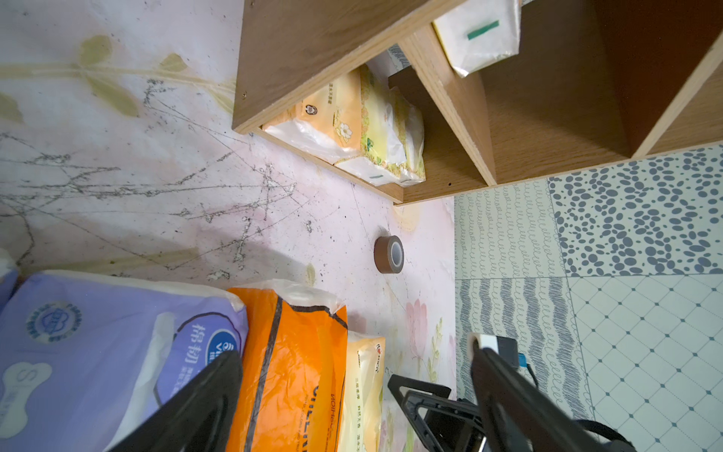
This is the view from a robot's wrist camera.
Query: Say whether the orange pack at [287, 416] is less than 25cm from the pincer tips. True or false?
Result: True
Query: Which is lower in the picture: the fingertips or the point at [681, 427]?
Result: The point at [681, 427]
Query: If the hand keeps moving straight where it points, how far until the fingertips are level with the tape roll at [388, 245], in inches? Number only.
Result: 10.6
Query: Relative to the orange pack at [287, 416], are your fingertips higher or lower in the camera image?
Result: Higher
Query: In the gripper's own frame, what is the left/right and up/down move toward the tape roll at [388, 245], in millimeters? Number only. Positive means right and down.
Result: [48, 121]
